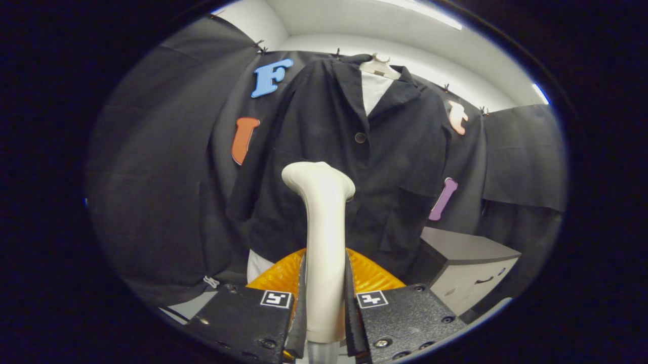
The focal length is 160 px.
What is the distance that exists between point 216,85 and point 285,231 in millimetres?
912

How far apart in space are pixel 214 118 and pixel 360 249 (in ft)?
3.060

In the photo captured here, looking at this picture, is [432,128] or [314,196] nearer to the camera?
[314,196]

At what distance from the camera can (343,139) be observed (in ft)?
0.992

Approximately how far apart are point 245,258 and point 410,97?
124.1cm

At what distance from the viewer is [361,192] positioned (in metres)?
0.292

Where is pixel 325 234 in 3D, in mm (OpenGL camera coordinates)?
(-2, -44, -121)

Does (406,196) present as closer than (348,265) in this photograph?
No

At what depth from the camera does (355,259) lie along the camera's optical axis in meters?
0.117

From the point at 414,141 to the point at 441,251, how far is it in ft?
0.925

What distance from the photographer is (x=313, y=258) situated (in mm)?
109

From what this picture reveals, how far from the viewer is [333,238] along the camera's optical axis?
0.119m

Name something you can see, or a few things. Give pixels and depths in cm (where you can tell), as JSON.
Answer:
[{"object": "steamer", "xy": [323, 227], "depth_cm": 12.5}, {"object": "hanger", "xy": [378, 65]}, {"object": "jacket", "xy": [329, 151], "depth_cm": 30.2}]

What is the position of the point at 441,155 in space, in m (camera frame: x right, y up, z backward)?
(0.258, 0.077, -0.303)

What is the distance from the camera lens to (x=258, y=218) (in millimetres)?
289

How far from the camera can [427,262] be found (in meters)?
0.272

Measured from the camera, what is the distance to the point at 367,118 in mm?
301

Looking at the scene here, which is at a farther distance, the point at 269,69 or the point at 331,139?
the point at 269,69
